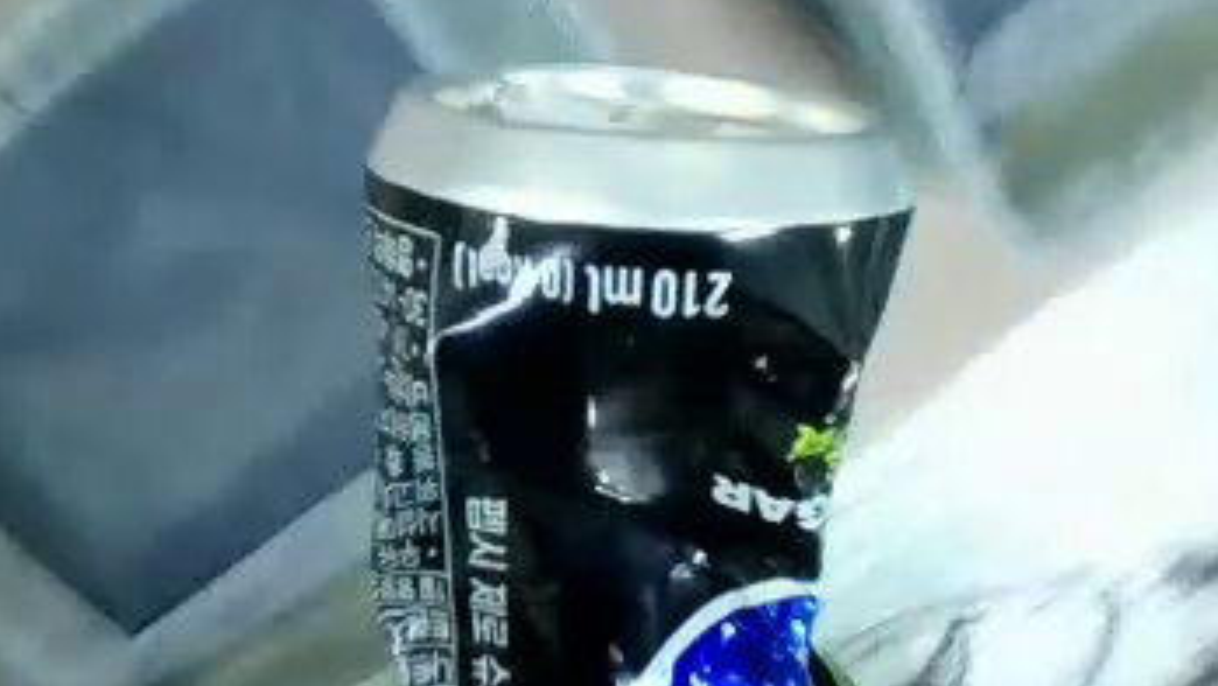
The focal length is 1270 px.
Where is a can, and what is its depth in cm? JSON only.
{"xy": [635, 264], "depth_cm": 10.2}
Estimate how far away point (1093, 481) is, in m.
0.726
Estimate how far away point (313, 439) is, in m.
0.413
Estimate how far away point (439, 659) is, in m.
0.115
